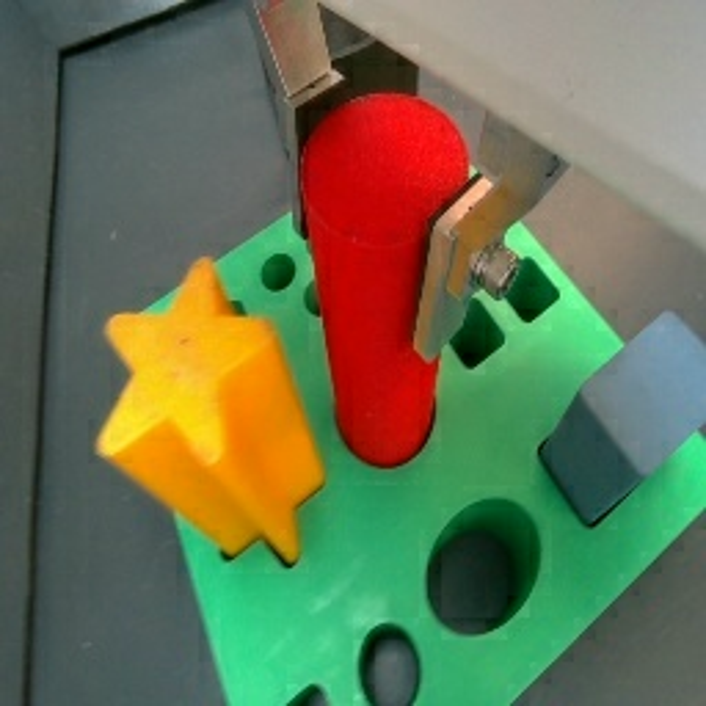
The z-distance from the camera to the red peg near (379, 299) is 12.8 cm.
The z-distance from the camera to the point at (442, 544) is 22.4 cm.
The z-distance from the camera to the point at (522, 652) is 17.6 cm.
